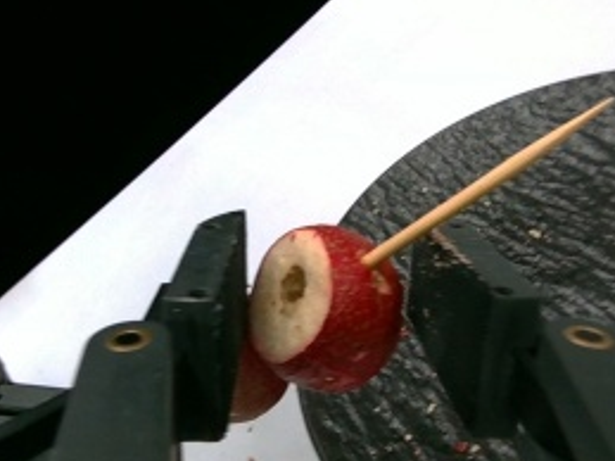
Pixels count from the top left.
The spot at pixel (193, 455) has a depth from the camera of 23 cm.
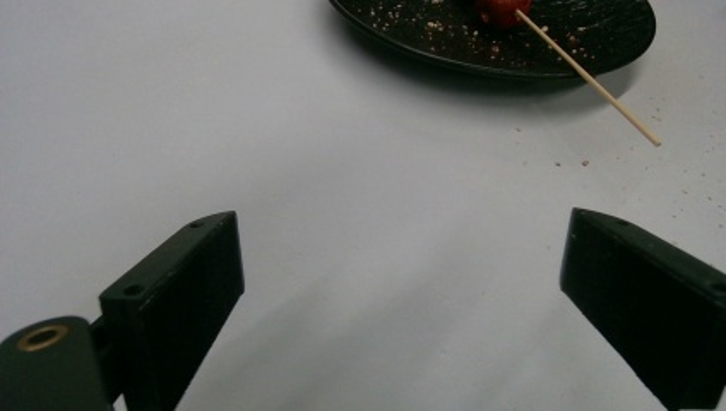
The spot at pixel (235, 216) has a depth from the camera of 9 cm.
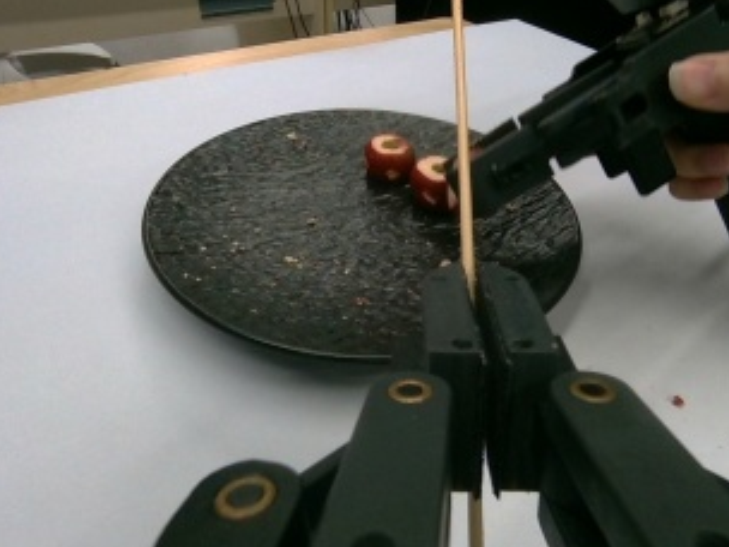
The spot at pixel (183, 459) has a depth from the camera of 18 cm.
